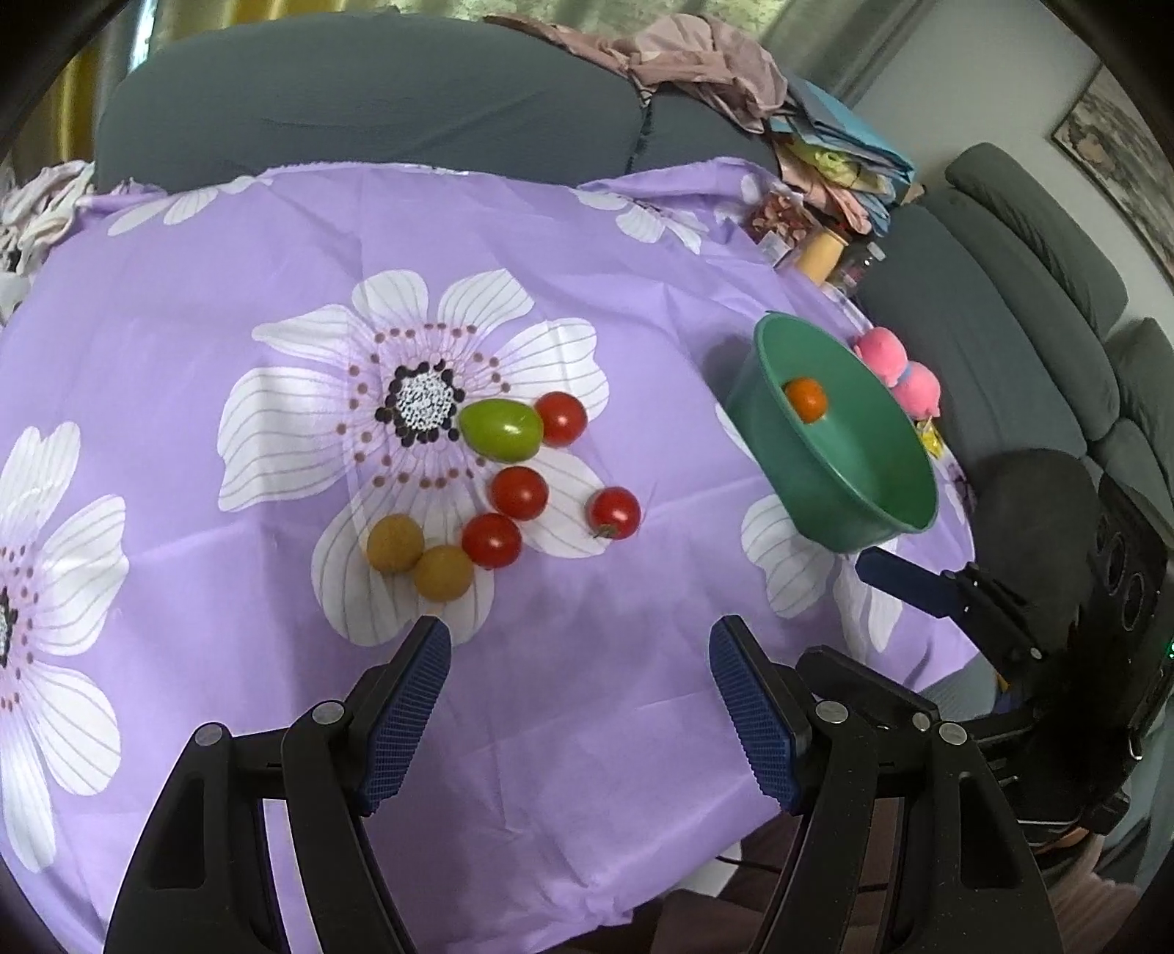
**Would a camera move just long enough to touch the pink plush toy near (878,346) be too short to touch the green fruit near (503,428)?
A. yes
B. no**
B

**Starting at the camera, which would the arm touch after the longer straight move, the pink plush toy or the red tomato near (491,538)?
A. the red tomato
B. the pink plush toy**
B

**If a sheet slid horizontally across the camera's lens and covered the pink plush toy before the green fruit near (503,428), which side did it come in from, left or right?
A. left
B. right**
B

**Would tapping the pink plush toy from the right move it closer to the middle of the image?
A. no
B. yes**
B

